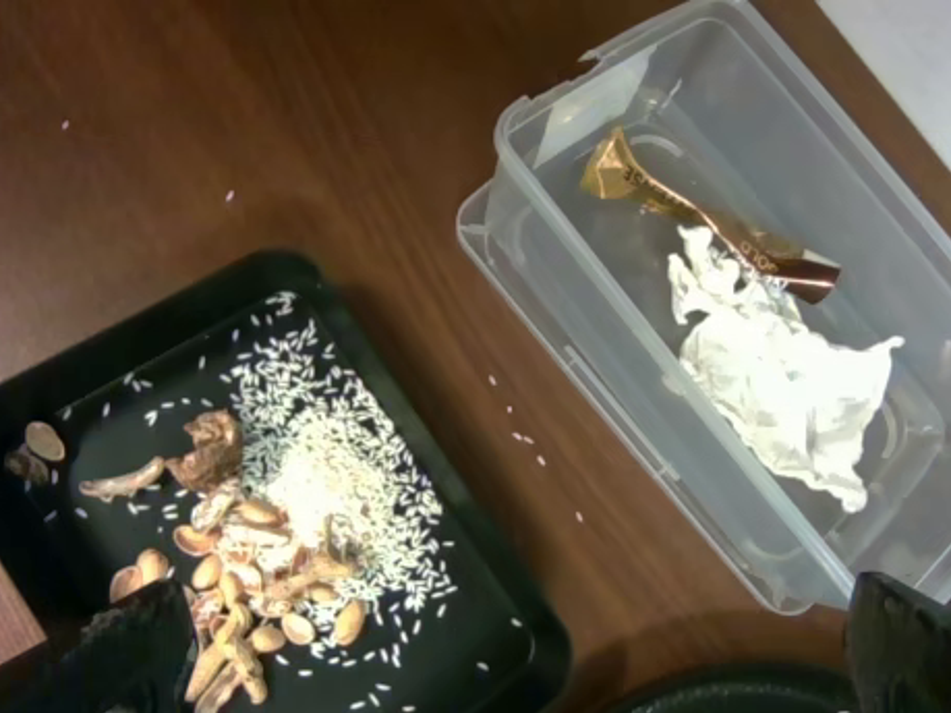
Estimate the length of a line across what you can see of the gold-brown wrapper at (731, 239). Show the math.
Real span ~ 17.0 cm
Edge pixels: (595, 154), (823, 298)
Span in the image = sqrt((823 - 595)**2 + (298 - 154)**2) = 270 px
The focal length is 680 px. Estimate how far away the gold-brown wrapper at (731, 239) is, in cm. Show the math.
Distance = focal length * real span / span in the image = 680 * 17.0 / 270 = 42.8 cm
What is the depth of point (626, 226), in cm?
43.8
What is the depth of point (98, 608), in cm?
32.4
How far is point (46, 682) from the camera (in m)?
0.067
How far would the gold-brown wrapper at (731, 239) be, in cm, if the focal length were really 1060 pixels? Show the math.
Distance = focal length * real span / span in the image = 1060 * 17.0 / 270 = 66.7 cm
